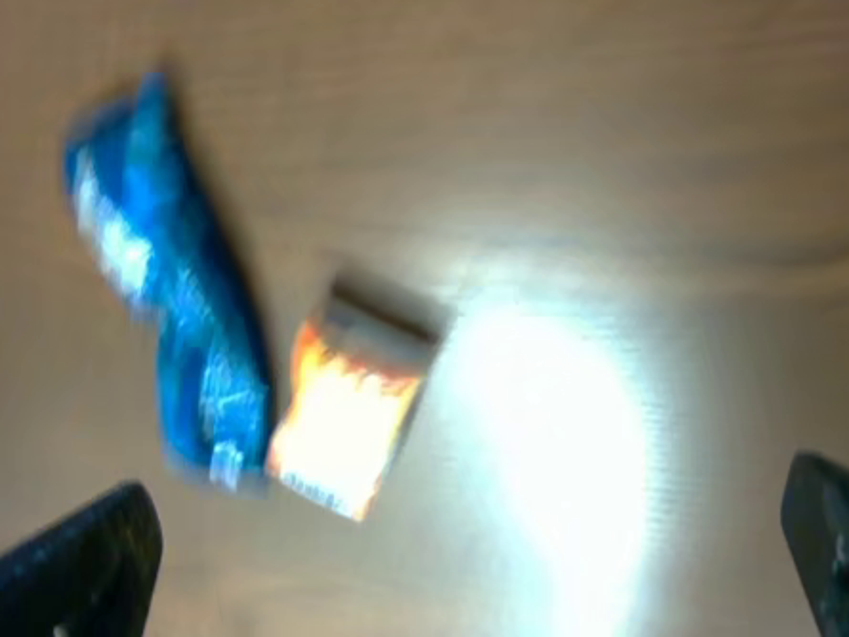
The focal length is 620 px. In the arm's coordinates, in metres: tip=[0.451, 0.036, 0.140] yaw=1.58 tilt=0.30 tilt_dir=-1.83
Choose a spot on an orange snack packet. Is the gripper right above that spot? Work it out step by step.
Orange snack packet: at (363, 351)
Going straight down, the gripper lands at: (569, 252)
Gap right in the image ≈ -0.078 m
Gap up in the image ≈ -0.045 m
Image right, in the arm's axes = (cos(yaw), sin(yaw)) = (cos(1.58), sin(1.58)) = (-0.009, 1.000)
Image up, in the arm's axes = (-sin(yaw), cos(yaw)) = (-1.000, -0.009)
Move = gap right × image right + gap up × image up = -0.078 × (-0.009, 1.000) + (-0.045) × (-1.000, -0.009) = (0.046, -0.078) m
Goal = tip + move = (0.451, 0.036) + (0.046, -0.078) = (0.497, -0.042) m
Length of the move = √(0.046² + (-0.078)²) = 0.091 m
Lined up (within 0.02 m)? 0.091 ≥ 0.02, so no
